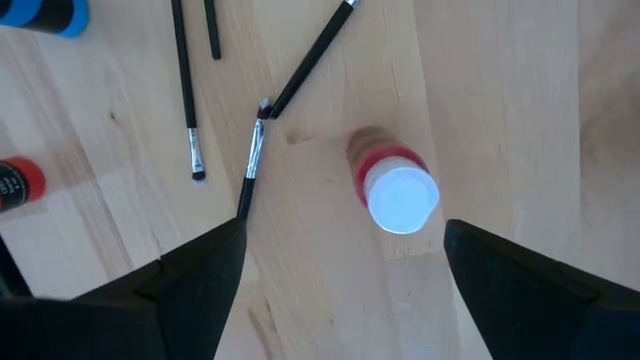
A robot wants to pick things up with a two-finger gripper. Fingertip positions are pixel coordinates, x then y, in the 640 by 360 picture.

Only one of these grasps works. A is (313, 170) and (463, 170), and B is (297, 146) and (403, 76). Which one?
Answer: A

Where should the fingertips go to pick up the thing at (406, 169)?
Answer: [[338, 205], [441, 144]]

